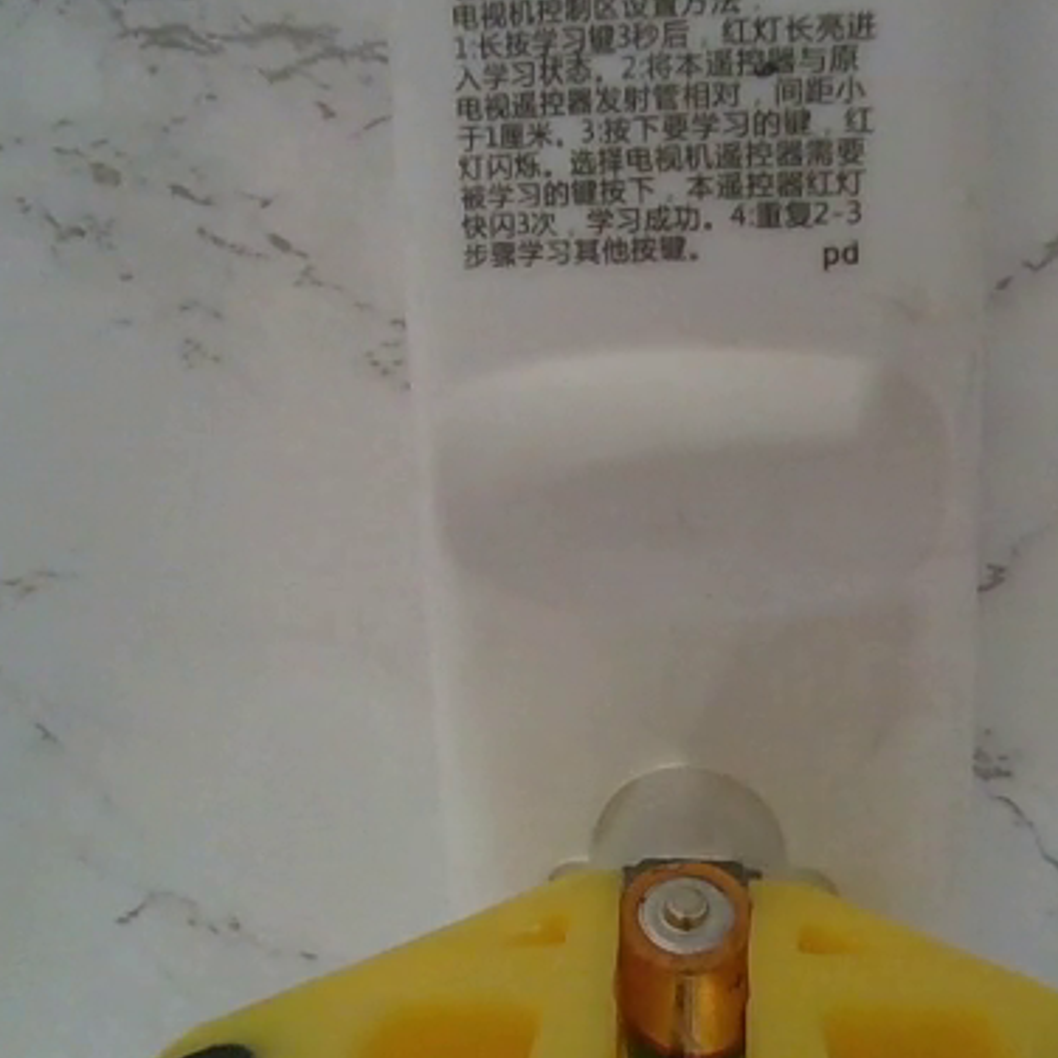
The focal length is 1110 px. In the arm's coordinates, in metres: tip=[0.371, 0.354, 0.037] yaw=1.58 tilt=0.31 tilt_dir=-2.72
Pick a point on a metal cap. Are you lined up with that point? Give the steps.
Metal cap: pixel (685, 913)
Spot straight below the gripper: (684, 940)
Gap right in the image ≈ 0.001 m
Gap up in the image ≈ 0.007 m
Image right, in the arm's axes = (cos(yaw), sin(yaw)) = (cos(1.58), sin(1.58)) = (-0.009, 1.000)
Image up, in the arm's axes = (-sin(yaw), cos(yaw)) = (-1.000, -0.009)
Move = gap right × image right + gap up × image up = 0.001 × (-0.009, 1.000) + 0.007 × (-1.000, -0.009) = (-0.007, 0.001) m
Goal = tip + move = (0.371, 0.354) + (-0.007, 0.001) = (0.364, 0.355) m
Distance to move = √((-0.007)² + 0.001²) = 0.007 m
Lined up (within 0.02 m)? 0.007 < 0.02, so yes
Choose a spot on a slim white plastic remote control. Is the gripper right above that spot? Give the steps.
Slim white plastic remote control: pixel (693, 251)
Spot straight below the gripper: (684, 940)
Gap right in the image ≈ 0.000 m
Gap up in the image ≈ 0.056 m
Image right, in the arm's axes = (cos(yaw), sin(yaw)) = (cos(1.58), sin(1.58)) = (-0.009, 1.000)
Image up, in the arm's axes = (-sin(yaw), cos(yaw)) = (-1.000, -0.009)
Move = gap right × image right + gap up × image up = 0.000 × (-0.009, 1.000) + 0.056 × (-1.000, -0.009) = (-0.056, -0.001) m
Goal = tip + move = (0.371, 0.354) + (-0.056, -0.001) = (0.315, 0.353) m
Distance to move = √((-0.056)² + (-0.001)²) = 0.056 m
Lined up (within 0.02 m)? 0.056 ≥ 0.02, so no
